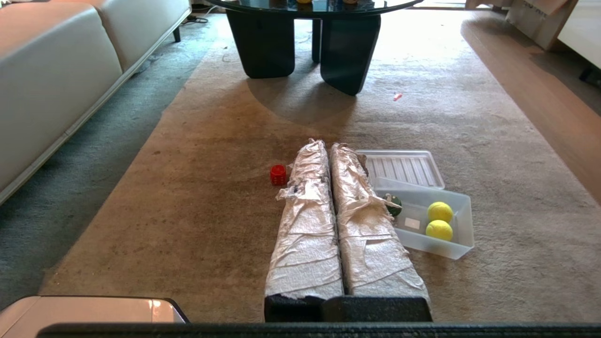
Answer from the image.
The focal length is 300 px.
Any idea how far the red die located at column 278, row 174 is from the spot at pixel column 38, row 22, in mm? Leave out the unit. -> 802
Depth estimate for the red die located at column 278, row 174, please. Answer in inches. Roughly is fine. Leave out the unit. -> 37
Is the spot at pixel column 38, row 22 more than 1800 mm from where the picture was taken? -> no
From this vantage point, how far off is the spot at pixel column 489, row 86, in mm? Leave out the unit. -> 1436
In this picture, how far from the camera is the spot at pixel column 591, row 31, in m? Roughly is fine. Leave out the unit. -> 1.43
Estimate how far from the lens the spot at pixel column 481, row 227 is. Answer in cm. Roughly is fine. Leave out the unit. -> 86
